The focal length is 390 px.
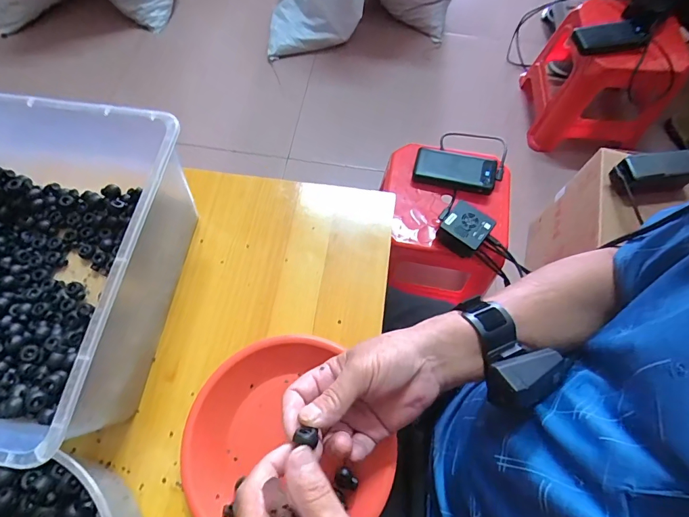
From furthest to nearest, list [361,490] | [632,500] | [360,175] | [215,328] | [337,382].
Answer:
1. [360,175]
2. [215,328]
3. [361,490]
4. [337,382]
5. [632,500]

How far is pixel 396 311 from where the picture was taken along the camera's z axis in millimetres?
528

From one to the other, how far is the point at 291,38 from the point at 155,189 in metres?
0.989

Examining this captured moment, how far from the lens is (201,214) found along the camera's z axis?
0.485 meters

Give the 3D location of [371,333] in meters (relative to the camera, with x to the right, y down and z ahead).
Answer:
(0.030, 0.083, 0.433)

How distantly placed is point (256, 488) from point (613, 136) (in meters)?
1.167

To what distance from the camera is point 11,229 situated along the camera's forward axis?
44.8cm

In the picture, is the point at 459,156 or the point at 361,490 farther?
the point at 459,156

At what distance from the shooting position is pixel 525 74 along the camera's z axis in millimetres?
1148

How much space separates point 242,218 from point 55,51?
1.241 meters

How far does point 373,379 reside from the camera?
0.304 m

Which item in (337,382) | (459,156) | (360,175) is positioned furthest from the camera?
(360,175)

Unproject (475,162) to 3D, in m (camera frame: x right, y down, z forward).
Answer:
(0.249, -0.184, 0.746)

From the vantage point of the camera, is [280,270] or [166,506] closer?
[166,506]

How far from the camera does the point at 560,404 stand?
1.013 feet

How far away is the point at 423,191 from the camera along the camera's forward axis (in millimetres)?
758

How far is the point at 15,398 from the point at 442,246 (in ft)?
2.013

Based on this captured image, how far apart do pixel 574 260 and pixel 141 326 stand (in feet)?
1.435

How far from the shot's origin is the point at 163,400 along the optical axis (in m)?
0.410

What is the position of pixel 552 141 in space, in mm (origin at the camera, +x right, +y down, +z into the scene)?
(568, -320, 1069)

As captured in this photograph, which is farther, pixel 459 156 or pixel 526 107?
pixel 526 107

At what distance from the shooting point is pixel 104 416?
34.4cm

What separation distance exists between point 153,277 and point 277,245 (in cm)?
14.1
